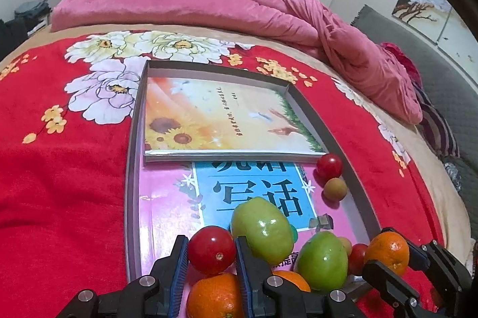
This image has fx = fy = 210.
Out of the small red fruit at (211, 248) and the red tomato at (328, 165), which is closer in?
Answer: small red fruit
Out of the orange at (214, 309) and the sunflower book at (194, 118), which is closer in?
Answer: orange
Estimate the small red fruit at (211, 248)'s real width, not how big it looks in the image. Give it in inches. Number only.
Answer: 1.1
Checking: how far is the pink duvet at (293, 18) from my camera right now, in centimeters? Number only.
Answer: 50.5
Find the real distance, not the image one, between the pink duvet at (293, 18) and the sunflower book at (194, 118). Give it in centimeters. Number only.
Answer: 67.6
